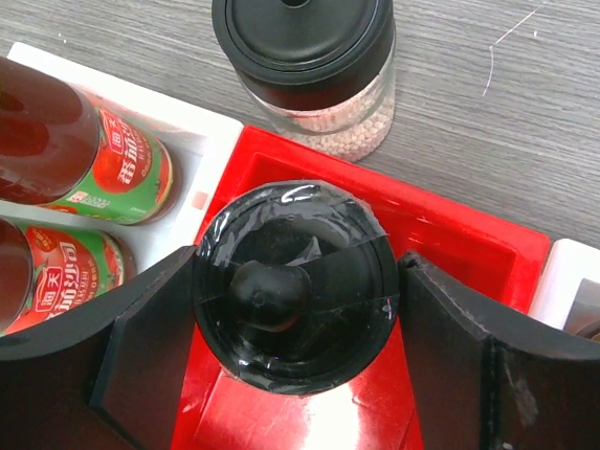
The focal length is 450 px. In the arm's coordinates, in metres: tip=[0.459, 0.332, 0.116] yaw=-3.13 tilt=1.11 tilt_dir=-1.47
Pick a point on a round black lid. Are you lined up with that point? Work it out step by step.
Round black lid: pixel (295, 290)
Going straight down, the gripper lands at: (295, 259)
Offset right in the image ≈ 0.005 m
Offset up in the image ≈ -0.011 m
Image right, in the arm's axes = (cos(yaw), sin(yaw)) = (cos(-3.13), sin(-3.13)) = (-1.000, -0.012)
Image up, in the arm's axes = (-sin(yaw), cos(yaw)) = (0.012, -1.000)
Move = offset right × image right + offset up × image up = 0.005 × (-1.000, -0.012) + (-0.011) × (0.012, -1.000) = (-0.005, 0.011) m
New position = tip + move = (0.459, 0.332) + (-0.005, 0.011) = (0.454, 0.343) m
Distance to move = √((-0.005)² + 0.011²) = 0.012 m
Lined up (within 0.02 m)? 0.012 < 0.02, so yes
